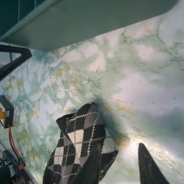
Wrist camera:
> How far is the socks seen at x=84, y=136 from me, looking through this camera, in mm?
153
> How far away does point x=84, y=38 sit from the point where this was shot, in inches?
7.5
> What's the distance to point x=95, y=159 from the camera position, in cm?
7.6
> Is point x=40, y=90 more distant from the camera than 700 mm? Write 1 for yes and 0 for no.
0
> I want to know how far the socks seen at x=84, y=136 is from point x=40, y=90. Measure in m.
0.211
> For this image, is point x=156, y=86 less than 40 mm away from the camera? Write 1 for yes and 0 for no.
0
